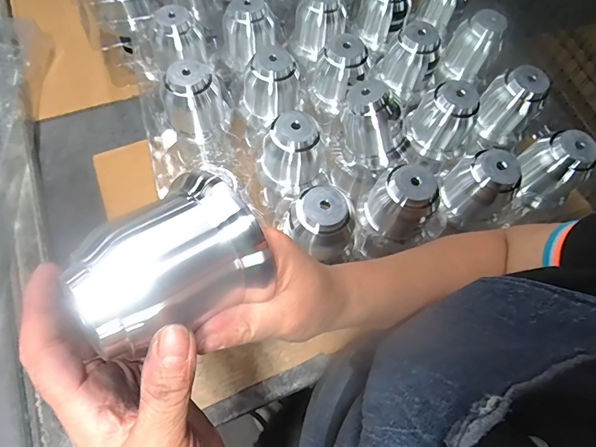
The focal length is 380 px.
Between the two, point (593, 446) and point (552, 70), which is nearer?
point (593, 446)

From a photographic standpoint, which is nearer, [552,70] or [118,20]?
[118,20]

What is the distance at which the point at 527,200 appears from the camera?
0.508 metres

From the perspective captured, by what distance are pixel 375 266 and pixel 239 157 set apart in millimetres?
289

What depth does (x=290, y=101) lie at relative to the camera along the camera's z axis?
530 mm

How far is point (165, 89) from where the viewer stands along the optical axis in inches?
18.09

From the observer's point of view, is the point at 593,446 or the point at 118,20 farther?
the point at 118,20

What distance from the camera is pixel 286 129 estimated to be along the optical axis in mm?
431

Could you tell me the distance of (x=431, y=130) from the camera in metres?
0.498

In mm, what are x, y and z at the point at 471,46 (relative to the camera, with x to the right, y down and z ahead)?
(253, -258, 551)

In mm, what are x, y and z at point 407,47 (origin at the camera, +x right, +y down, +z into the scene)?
(152, -245, 525)

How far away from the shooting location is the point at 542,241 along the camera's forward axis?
11.45 inches

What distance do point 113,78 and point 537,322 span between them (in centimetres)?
71.7

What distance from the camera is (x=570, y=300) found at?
19.4cm

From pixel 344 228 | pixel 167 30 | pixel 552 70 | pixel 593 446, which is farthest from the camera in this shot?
pixel 552 70

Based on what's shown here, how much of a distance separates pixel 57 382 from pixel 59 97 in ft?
2.070

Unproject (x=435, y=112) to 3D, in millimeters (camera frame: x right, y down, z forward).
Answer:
(175, -141, 482)

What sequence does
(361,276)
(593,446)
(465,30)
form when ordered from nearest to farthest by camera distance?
(593,446)
(361,276)
(465,30)

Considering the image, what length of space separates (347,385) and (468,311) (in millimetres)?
149

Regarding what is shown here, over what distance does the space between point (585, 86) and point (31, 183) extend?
5.550 feet

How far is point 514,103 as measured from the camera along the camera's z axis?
49.5cm

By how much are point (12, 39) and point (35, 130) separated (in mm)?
201

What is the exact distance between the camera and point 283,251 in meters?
0.214
